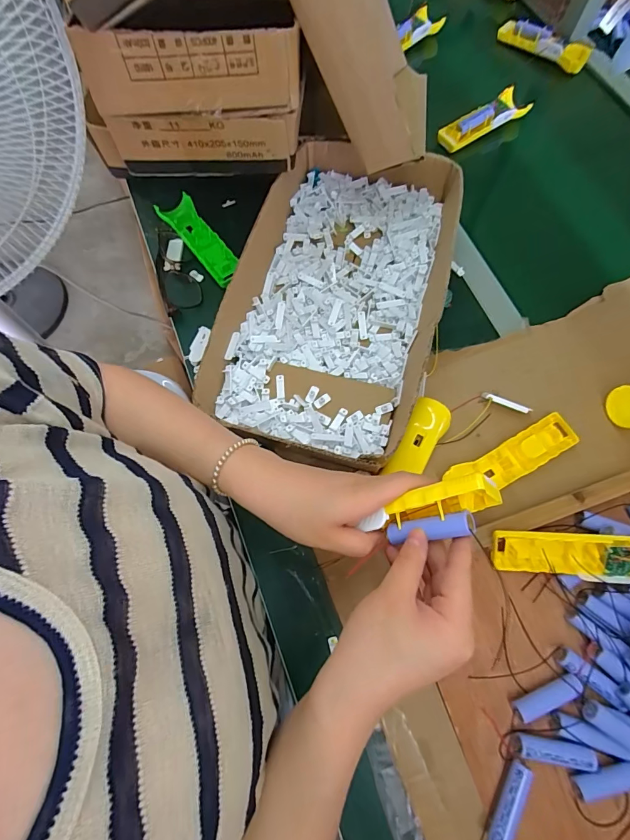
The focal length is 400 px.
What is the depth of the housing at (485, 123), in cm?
65.3
